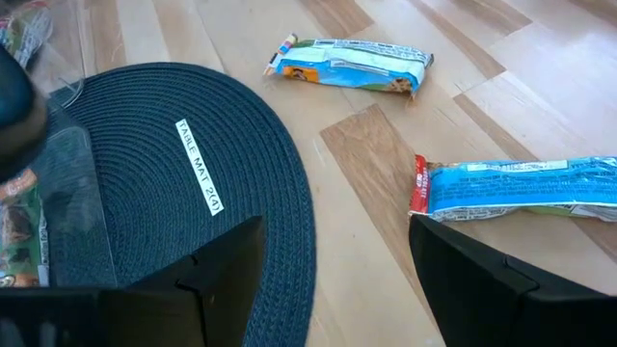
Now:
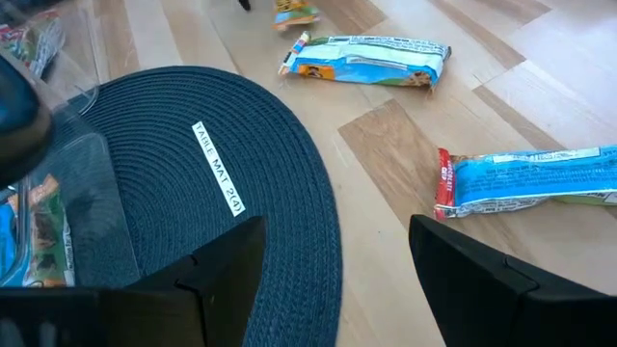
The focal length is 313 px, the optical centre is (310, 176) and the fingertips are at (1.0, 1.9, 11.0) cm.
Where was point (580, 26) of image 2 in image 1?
[561, 40]
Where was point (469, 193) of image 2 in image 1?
[442, 200]
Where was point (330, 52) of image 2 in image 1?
[315, 55]
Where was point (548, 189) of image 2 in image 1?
[517, 199]
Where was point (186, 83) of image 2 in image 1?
[172, 80]
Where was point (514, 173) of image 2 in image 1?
[485, 183]
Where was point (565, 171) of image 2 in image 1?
[534, 182]
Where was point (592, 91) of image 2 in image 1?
[568, 104]
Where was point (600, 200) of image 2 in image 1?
[566, 211]
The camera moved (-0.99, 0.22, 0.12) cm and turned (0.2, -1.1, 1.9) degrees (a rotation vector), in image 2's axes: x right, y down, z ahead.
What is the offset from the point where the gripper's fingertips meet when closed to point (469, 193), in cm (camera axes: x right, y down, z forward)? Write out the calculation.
In image 1: (442, 200)
Lens distortion: small
With the camera's turn undone = (442, 200) rotated by (-0.2, 1.1, -1.9) degrees = (450, 197)
Disparity in x = 450 - 469 = -19 px
Pixels from centre = 450 - 310 = 140 px
Depth = (focal length · move right - pixels from centre · move ahead) / disparity = (313 · (-0.99) - 140 · 0.12) / (-19) = (-309.87 - 16.8) / (-19) = -326.67 / (-19) = 17.2 cm
Right of the camera = (x - centre x) · depth / focal length = (469 - 310) · 17.2 / 313 = 8.7 cm
Down from the camera = (y - centre y) · depth / focal length = (193 - 176) · 17.2 / 313 = 0.9 cm
Offset = (right, down, depth) - fingertips = (8.7, 0.9, 17.2) - (1.0, 1.9, 11.0) = (7.7, -1.0, 6.2) cm
Would the fingertips close on that exact spot? no
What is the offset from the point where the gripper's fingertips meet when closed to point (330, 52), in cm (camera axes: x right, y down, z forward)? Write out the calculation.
In image 1: (315, 55)
Lens distortion: small
With the camera's turn undone = (315, 55) rotated by (-0.2, 1.1, -1.9) degrees = (317, 56)
Disparity in x = 317 - 330 = -13 px
Pixels from centre = 317 - 310 = 7 px
Depth = (focal length · move right - pixels from centre · move ahead) / disparity = (313 · (-0.99) - 7 · 0.12) / (-13) = (-309.87 - 0.84) / (-13) = -310.71 / (-13) = 23.9 cm
Right of the camera = (x - centre x) · depth / focal length = (330 - 310) · 23.9 / 313 = 1.5 cm
Down from the camera = (y - centre y) · depth / focal length = (52 - 176) · 23.9 / 313 = -9.5 cm
Offset = (right, down, depth) - fingertips = (1.5, -9.5, 23.9) - (1.0, 1.9, 11.0) = (0.5, -11.4, 12.9) cm
Would the fingertips close on that exact spot? no
